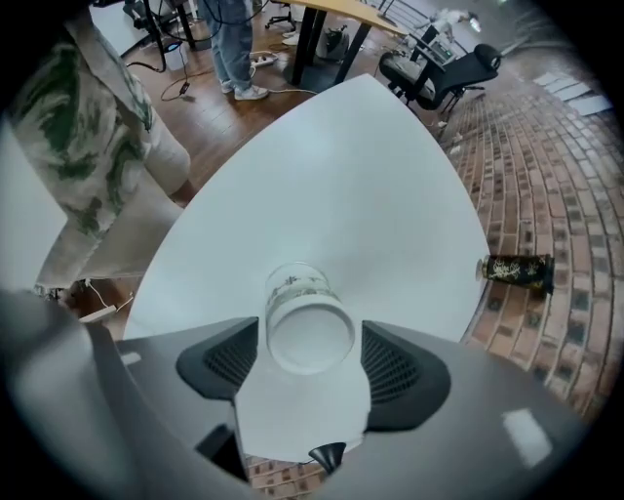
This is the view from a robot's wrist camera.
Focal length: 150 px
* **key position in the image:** no key in view
* **white table (x, y):** (361, 186)
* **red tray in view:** no
